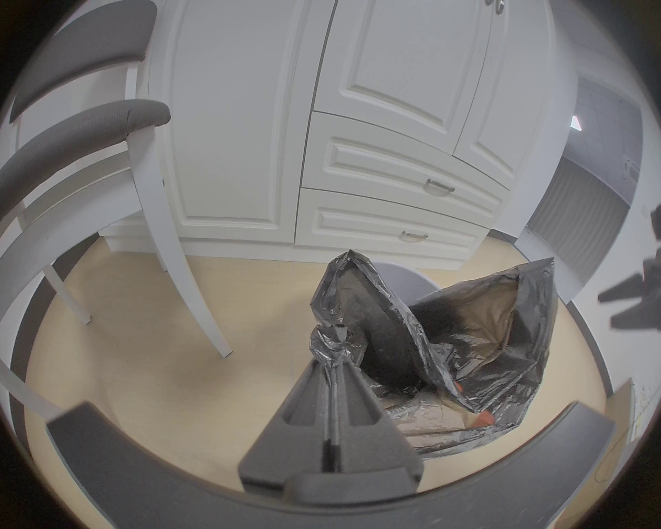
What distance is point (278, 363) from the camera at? 35.6 cm.
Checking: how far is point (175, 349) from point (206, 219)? 35.3 cm.
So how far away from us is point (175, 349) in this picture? 30.8 cm.
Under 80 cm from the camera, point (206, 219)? Yes.
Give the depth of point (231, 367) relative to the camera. 32.3 cm.
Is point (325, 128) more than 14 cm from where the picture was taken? Yes.
